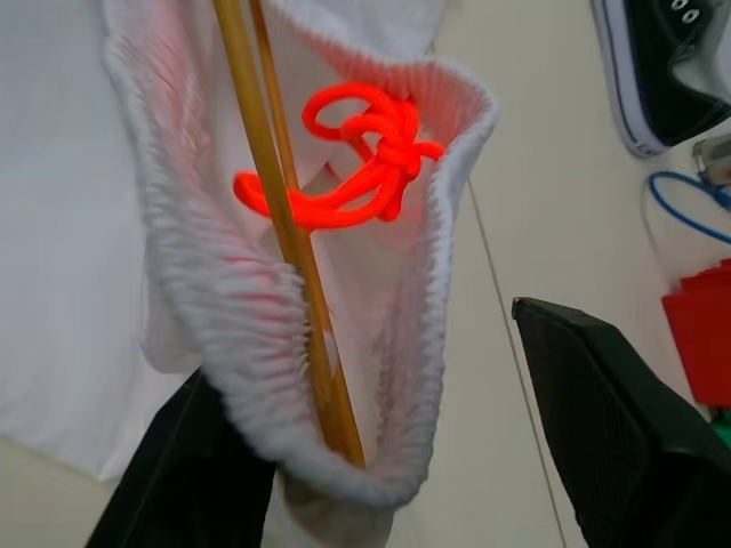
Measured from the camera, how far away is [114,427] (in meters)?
0.166

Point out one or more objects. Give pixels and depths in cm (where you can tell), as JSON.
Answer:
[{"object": "bright orange drawstring knot", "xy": [394, 155], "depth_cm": 10.4}, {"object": "thin tan wire hanger", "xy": [274, 171]}]

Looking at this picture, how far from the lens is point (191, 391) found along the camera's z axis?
0.066 m

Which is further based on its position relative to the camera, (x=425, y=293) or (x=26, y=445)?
(x=26, y=445)

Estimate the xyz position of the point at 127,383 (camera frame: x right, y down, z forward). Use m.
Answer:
(-0.089, 0.042, 0.170)

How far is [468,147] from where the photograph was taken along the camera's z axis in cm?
9.6

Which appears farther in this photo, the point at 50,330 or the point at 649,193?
the point at 649,193

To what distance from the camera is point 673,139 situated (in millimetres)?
408

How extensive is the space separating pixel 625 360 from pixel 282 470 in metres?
0.054

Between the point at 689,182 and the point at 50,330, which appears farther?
the point at 689,182

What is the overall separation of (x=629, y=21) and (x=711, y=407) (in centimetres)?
37.1

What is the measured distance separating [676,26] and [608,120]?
0.353ft

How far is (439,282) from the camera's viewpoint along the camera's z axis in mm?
76

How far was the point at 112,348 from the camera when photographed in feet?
0.554

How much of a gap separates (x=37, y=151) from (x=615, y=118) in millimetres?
462

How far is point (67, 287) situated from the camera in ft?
0.529

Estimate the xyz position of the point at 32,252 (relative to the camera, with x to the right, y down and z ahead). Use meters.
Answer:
(-0.114, -0.007, 0.155)

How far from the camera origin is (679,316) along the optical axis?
0.407m
